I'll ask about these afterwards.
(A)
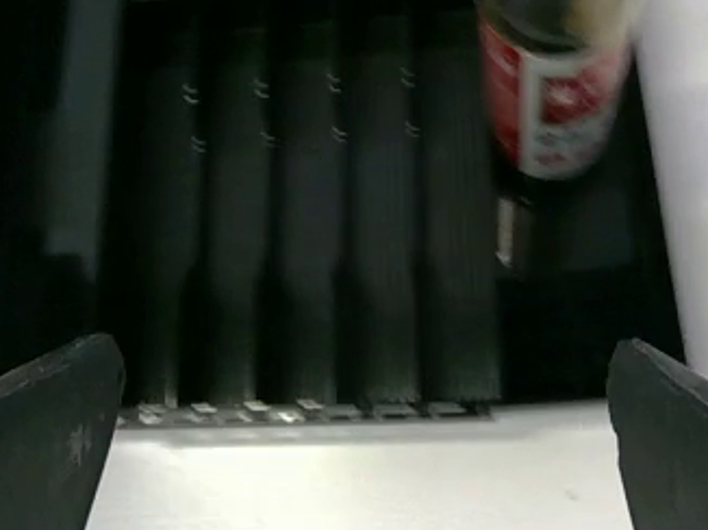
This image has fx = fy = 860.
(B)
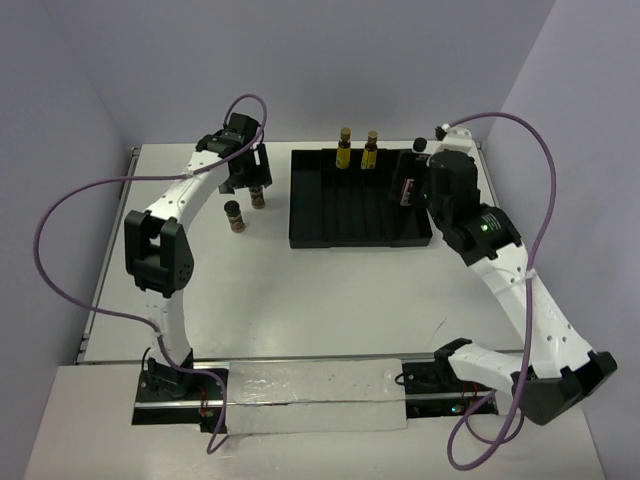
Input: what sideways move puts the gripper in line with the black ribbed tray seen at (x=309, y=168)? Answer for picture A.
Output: 1.8 in left
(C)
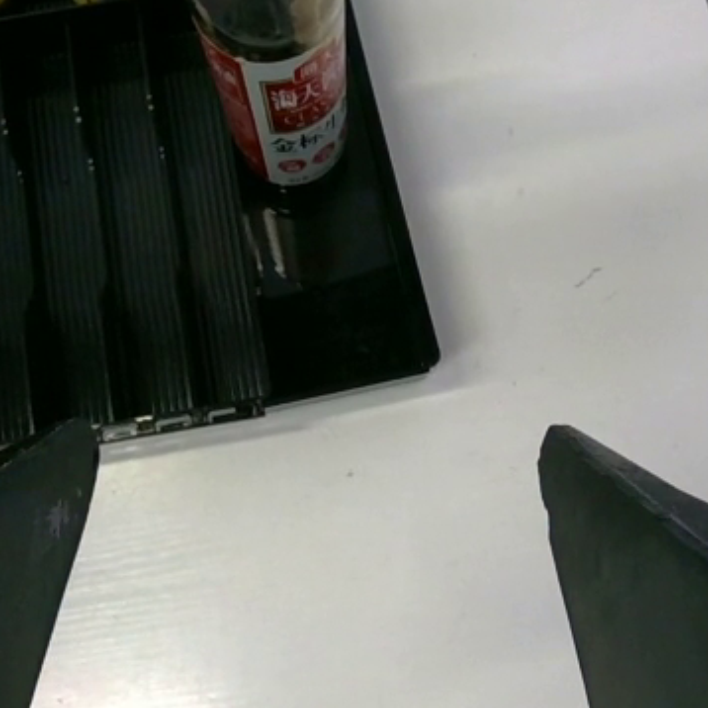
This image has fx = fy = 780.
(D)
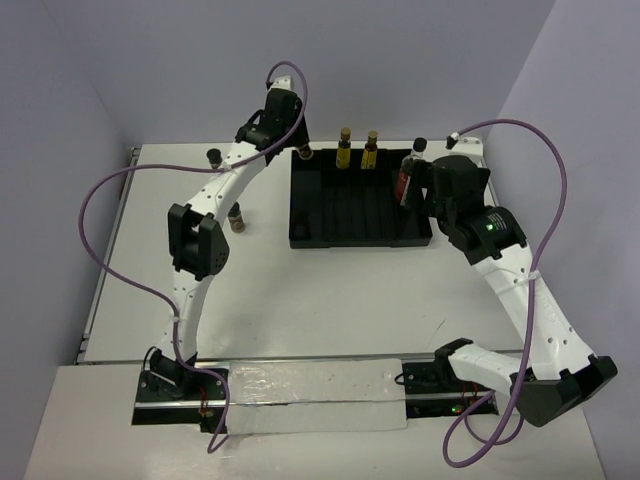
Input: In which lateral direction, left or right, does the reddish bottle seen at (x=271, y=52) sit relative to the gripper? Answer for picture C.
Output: left
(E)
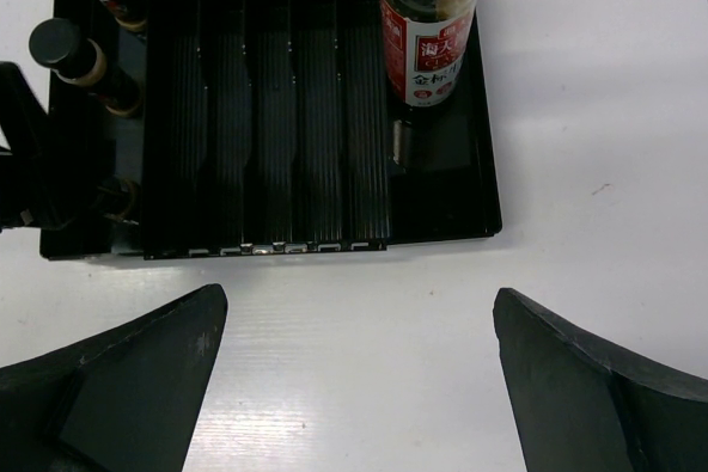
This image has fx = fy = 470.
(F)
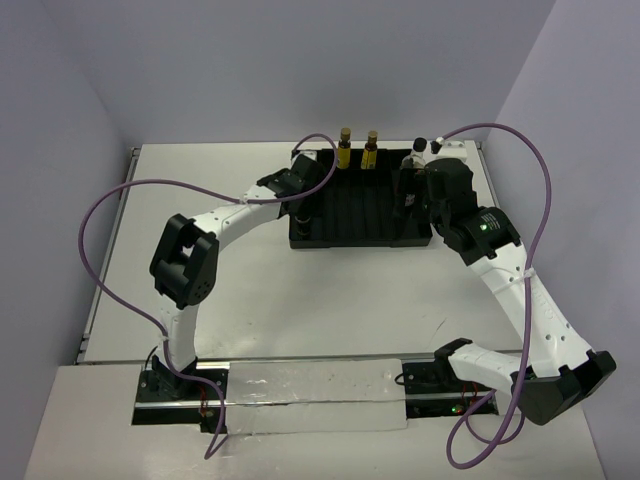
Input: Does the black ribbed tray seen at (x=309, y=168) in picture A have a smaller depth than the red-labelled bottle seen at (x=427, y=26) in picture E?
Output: no
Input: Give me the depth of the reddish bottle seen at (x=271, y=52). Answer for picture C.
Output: 12.3 in
